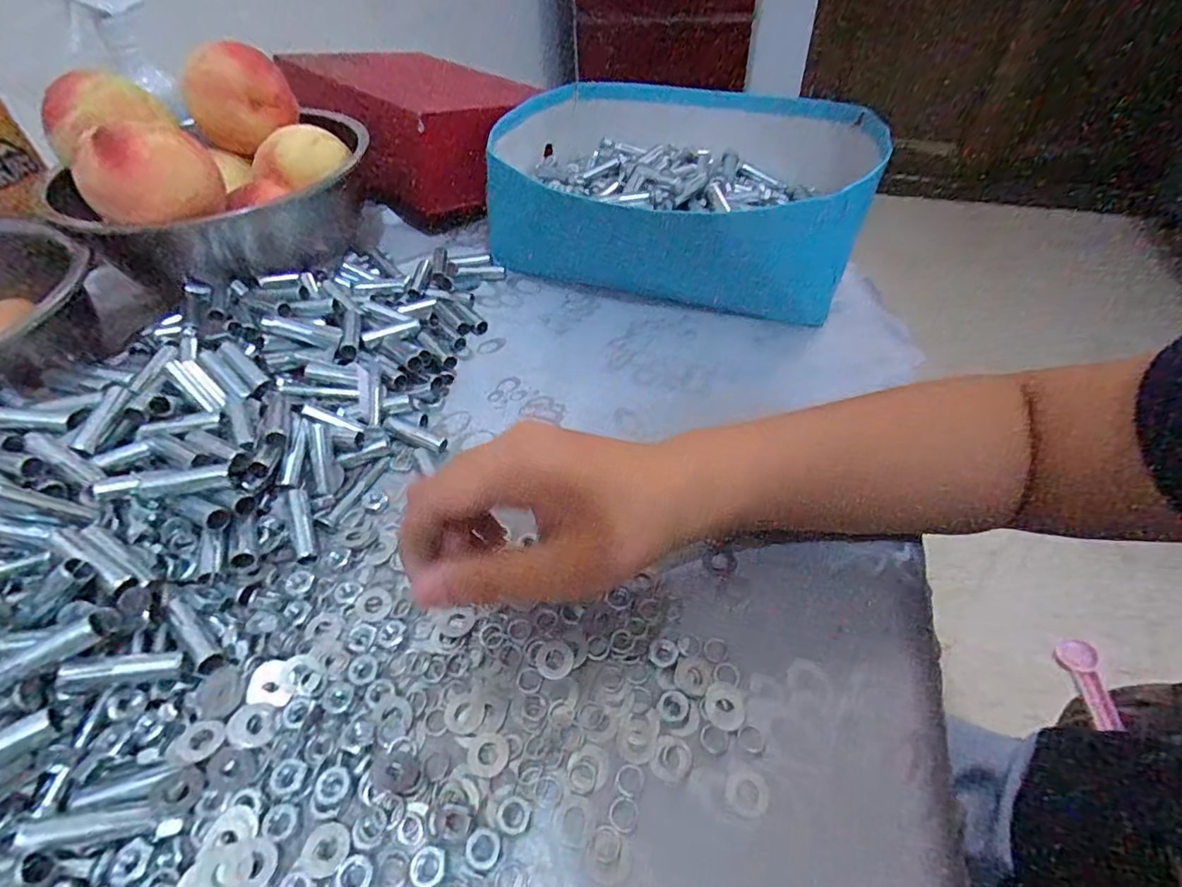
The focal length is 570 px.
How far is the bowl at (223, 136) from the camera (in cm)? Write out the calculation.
Endpoints: (47, 140), (370, 140)
Physical size ≈ 24.5 cm
Size in the image = 370 − 47 = 323 px
Distance from the camera = focal length × physical size ÷ size in the image = 570 × 24.5 ÷ 323 = 43.2 cm
